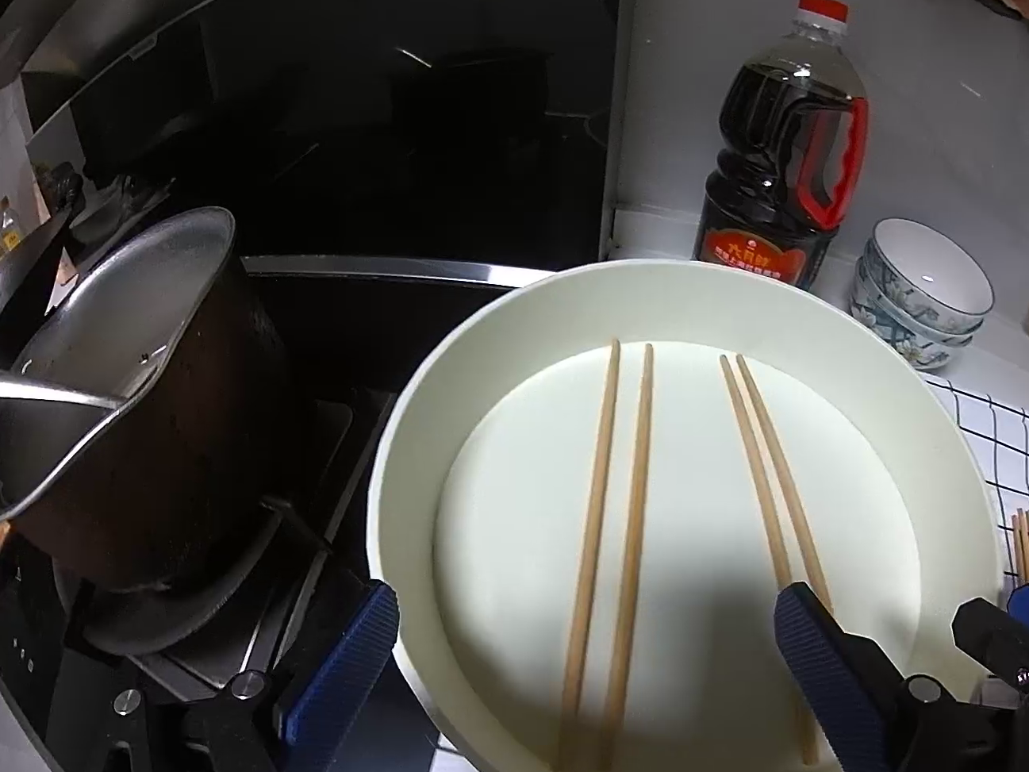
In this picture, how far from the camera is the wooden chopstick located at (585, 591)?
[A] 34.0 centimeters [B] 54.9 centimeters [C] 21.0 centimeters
C
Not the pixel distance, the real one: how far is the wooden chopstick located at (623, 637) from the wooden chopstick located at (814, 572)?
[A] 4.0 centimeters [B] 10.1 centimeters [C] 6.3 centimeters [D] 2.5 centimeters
B
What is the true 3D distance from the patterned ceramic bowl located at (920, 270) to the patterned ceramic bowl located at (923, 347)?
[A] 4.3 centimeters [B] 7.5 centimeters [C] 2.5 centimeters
B
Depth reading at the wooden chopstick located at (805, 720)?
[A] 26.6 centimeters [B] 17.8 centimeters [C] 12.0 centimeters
B
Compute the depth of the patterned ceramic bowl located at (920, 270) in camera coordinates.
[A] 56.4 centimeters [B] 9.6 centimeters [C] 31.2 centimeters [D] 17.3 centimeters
C
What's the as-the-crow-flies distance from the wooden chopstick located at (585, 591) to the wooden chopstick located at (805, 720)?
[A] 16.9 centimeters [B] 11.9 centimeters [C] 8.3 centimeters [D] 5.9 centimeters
B
